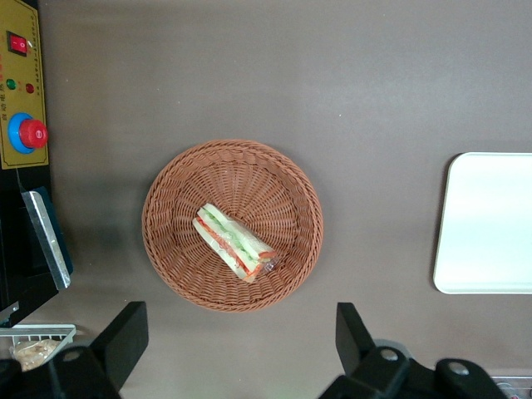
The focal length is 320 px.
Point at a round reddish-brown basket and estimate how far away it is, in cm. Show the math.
Position in the image: (167, 250)
Edges: (142, 226), (322, 226)
Span in pixels = 322 − 142 = 180 px
Actual span ≈ 29.1 cm
Depth = focal length × actual span / span in pixels = 320 × 29.1 / 180 = 51.7 cm
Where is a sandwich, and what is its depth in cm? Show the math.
Position in the image: (234, 243)
Edges: (221, 258), (243, 228)
Span in pixels = √((243 − 221)² + (258 − 228)²) = 37 px
Actual span ≈ 5.7 cm
Depth = focal length × actual span / span in pixels = 320 × 5.7 / 37 = 49.3 cm
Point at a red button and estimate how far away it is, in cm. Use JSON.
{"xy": [34, 134], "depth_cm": 47.0}
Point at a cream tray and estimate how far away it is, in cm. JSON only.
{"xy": [490, 225], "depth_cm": 58.1}
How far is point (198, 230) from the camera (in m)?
0.527
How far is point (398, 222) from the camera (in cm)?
58.1
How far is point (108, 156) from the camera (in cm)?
54.5
